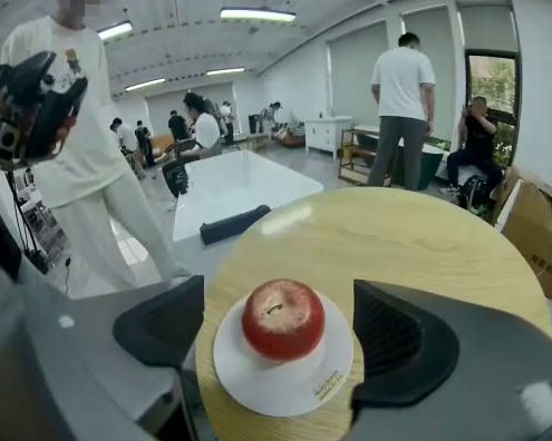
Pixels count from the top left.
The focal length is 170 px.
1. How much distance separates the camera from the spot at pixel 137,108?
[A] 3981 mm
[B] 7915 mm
[A]
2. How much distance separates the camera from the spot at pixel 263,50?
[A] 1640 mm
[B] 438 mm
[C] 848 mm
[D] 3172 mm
[D]
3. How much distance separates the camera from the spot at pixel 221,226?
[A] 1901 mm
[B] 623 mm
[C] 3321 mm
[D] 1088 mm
[B]
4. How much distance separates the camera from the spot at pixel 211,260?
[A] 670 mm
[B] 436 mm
[A]
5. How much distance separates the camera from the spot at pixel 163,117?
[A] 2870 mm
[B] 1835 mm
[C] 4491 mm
[C]
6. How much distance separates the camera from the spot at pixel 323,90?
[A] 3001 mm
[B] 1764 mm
[A]
